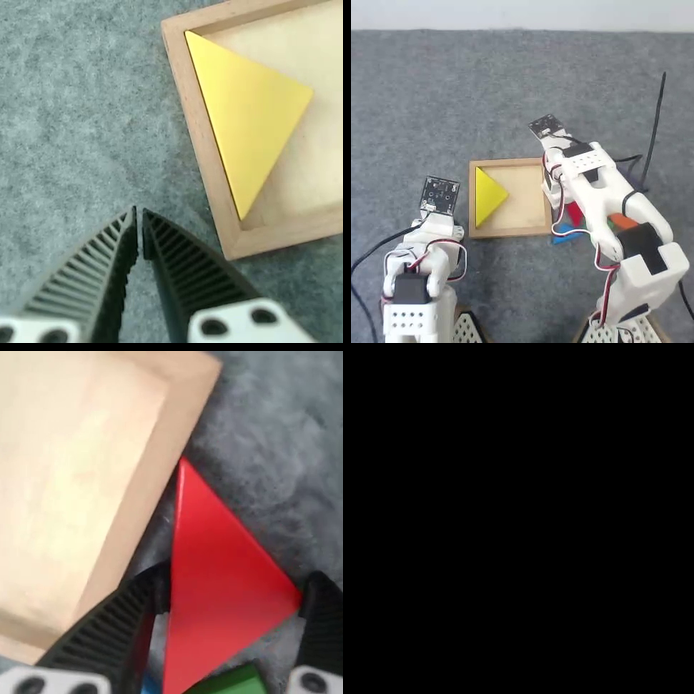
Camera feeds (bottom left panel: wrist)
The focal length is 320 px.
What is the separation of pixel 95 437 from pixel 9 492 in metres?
0.035

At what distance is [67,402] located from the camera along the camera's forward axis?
0.098m

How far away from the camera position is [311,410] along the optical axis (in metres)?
0.092

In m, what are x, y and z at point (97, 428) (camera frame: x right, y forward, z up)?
(-0.022, 0.100, 0.028)

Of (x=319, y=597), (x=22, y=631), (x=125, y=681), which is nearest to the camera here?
(x=125, y=681)

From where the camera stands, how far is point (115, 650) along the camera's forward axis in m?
0.083

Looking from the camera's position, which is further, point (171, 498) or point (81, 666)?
point (171, 498)

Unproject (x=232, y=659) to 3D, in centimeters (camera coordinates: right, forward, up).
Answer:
(2.5, 13.3, -5.7)

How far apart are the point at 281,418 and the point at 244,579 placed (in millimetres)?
53

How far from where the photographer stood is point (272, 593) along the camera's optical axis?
0.358 ft

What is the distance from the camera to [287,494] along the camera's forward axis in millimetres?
102

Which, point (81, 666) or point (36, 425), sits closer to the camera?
point (81, 666)

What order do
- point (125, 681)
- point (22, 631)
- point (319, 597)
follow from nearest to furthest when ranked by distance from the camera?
point (125, 681), point (319, 597), point (22, 631)

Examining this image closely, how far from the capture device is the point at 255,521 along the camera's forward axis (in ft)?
0.350

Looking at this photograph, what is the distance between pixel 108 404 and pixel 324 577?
8.9cm

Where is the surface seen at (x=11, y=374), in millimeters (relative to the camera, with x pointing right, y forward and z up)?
(-46, 97, 42)

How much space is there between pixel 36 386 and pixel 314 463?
8.6 cm

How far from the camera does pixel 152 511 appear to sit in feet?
0.326

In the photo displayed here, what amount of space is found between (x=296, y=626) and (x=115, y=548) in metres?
0.076

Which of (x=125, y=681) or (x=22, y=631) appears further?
(x=22, y=631)

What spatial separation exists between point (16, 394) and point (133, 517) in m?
0.049

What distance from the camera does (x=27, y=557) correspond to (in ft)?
0.394

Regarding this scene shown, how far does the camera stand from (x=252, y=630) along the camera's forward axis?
11.6 cm
